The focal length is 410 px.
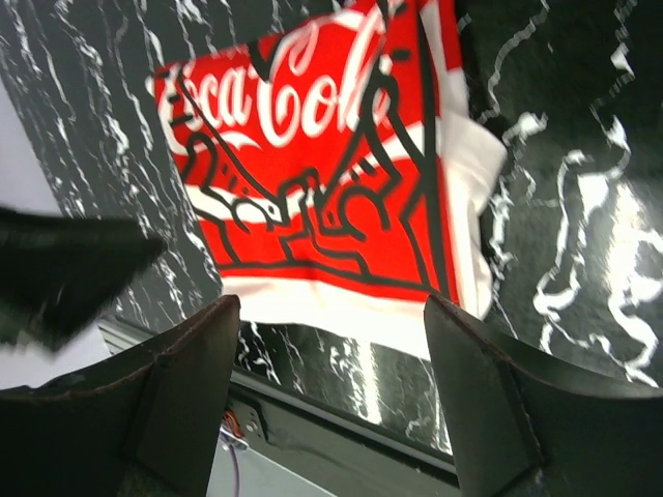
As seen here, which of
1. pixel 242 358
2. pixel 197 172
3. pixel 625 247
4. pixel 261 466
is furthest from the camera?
pixel 261 466

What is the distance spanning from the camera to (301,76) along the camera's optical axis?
0.780 feet

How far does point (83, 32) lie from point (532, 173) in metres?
0.43

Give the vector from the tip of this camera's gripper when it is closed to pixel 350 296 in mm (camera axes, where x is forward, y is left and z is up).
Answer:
(163, -13, -14)

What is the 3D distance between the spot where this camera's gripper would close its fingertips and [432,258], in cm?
11.2

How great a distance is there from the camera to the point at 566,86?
199mm

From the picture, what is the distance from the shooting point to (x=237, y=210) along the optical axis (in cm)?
33.8

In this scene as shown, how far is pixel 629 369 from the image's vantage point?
24.2 cm

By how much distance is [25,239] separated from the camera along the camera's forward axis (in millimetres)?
207

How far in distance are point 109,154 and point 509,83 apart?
17.02 inches

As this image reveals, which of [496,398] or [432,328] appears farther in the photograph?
[432,328]

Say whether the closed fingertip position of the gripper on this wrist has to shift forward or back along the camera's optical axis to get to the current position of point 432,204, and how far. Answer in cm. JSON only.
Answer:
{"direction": "forward", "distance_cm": 7.5}

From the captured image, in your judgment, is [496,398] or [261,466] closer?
[496,398]

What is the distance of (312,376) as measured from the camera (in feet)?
1.41

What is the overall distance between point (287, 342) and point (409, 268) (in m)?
0.21

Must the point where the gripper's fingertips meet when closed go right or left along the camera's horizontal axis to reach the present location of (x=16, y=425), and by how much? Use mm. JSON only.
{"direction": "left", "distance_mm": 36}

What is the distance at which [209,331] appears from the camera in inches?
4.49

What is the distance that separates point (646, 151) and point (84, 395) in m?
0.24

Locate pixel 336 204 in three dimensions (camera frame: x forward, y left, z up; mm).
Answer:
(272, 0, 32)

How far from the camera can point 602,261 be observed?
0.23 metres

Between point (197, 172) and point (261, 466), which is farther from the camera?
point (261, 466)

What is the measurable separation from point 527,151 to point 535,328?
11.7cm

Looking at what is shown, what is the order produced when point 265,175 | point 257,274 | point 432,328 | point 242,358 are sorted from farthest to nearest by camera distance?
point 242,358 > point 257,274 > point 265,175 > point 432,328

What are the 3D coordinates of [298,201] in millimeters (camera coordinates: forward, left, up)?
(298, 27, 38)

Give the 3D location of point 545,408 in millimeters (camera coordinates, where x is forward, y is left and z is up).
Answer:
(66, -34, -25)

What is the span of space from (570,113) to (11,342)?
0.31 m

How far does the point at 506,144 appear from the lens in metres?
0.23
